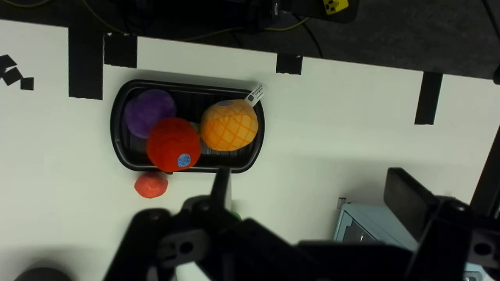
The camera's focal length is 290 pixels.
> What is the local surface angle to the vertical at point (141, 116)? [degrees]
70
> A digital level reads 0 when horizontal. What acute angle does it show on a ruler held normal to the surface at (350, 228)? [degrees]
6
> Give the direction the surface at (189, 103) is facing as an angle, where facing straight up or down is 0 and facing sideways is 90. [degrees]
1
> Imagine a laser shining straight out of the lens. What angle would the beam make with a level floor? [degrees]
70
